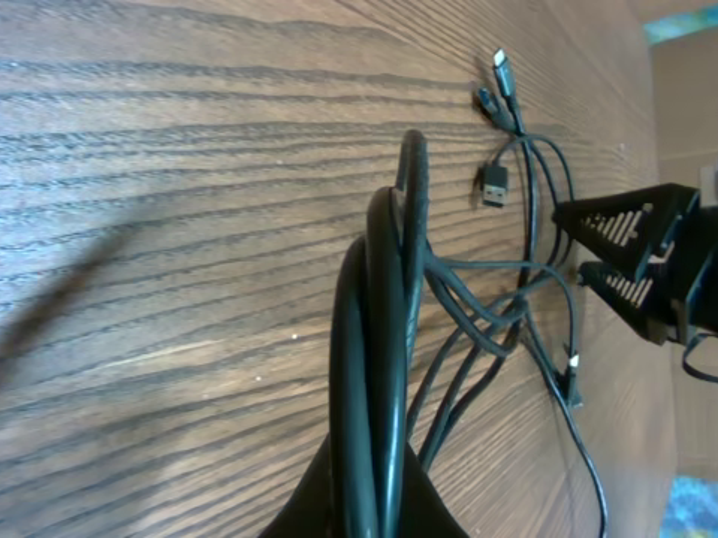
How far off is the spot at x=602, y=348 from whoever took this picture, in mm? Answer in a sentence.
It's roughly 475 mm from the lens.
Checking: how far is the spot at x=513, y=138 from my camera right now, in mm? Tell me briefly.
320 mm, roughly.
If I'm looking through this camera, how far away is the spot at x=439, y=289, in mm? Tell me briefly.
Roughly 231 mm from the viewpoint.
